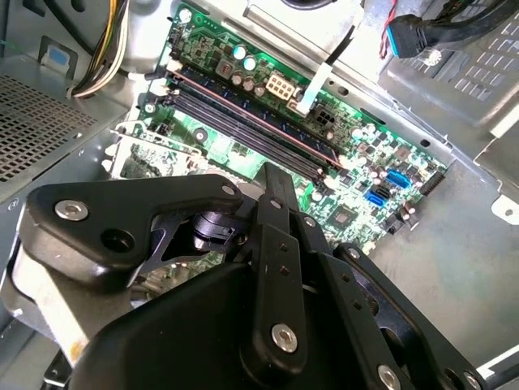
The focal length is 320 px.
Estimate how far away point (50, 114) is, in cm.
20.5
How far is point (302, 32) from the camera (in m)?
0.232
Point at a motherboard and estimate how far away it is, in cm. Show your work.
Pixel: (222, 115)
Endpoints: (149, 89), (428, 194)
Apparent size = sqrt((428 - 149)^2 + (194 - 89)^2) = 298 px
Real size ≈ 24.1 cm
Distance from the camera = focal length * real size / apparent size = 320 * 24.1 / 298 = 25.9 cm
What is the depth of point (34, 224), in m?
0.063
